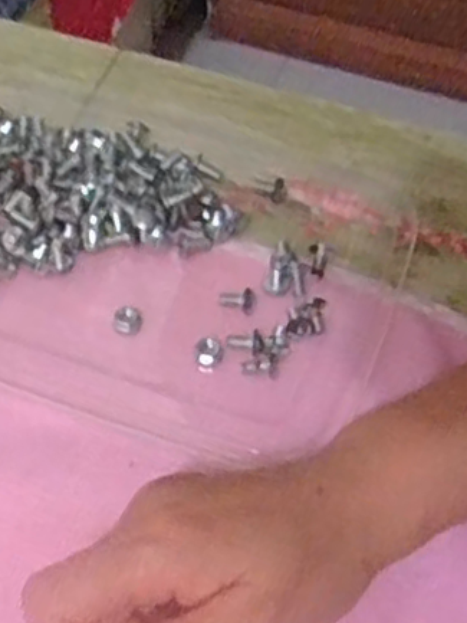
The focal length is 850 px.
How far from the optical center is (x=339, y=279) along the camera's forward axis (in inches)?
15.01

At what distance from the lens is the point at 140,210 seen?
1.261ft

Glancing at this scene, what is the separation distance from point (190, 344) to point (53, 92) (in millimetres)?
172

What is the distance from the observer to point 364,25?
6.109ft

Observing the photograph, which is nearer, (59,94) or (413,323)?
(413,323)

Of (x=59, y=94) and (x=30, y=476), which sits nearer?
(x=30, y=476)

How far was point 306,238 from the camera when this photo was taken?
0.393m

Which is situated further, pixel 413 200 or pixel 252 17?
pixel 252 17

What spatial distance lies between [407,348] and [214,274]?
0.290ft

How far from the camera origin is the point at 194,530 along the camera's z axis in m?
0.236

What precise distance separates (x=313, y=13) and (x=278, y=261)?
5.712 feet

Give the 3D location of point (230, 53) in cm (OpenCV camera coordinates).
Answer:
(-0.8, -60.0, 207.2)

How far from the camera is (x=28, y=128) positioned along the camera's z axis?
16.34 inches

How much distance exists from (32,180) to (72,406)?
0.382ft

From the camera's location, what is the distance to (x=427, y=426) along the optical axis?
30.4 cm

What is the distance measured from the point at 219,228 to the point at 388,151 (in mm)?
105

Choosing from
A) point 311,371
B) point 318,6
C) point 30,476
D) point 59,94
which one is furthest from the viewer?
point 318,6

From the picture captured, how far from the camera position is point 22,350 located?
0.350 m

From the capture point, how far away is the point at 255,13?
206.3cm

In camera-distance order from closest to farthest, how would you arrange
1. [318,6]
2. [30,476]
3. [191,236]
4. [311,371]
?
[30,476]
[311,371]
[191,236]
[318,6]

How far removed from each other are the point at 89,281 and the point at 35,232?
3.3cm

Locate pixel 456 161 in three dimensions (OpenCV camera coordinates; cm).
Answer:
(10.9, -7.2, 43.0)

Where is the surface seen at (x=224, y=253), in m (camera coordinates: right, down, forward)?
(-0.004, -0.025, 0.384)
